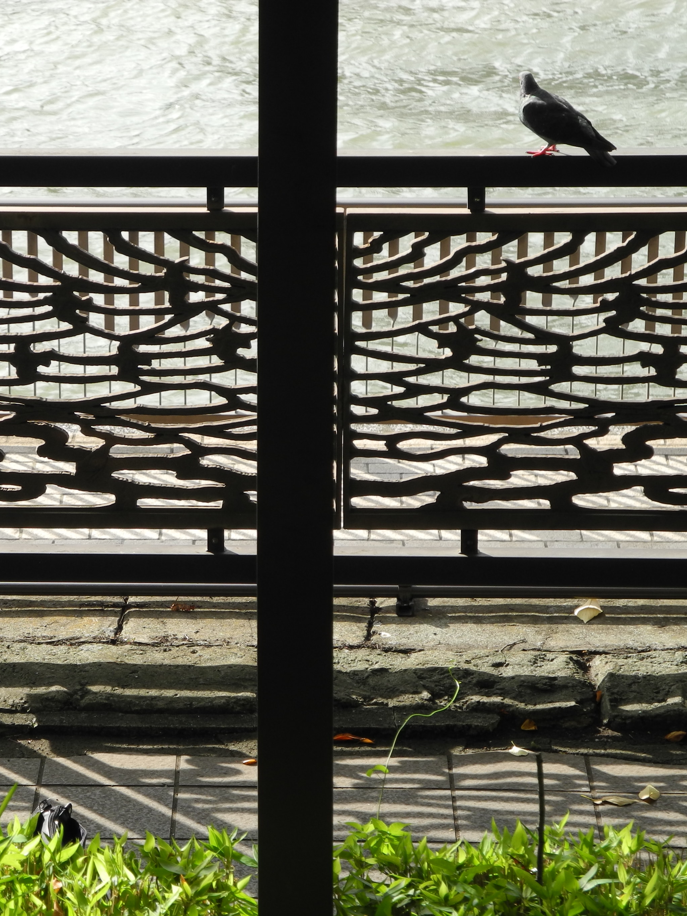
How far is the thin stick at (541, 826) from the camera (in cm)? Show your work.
Opposite edges: (540, 754), (540, 883)
Real span ≈ 22.2 cm
Span in pixels = 883 - 754 = 129 px
Focal length ≈ 4190 px
Distance = focal length * real span / span in pixels = 4190 * 22.2 / 129 = 721.1 cm
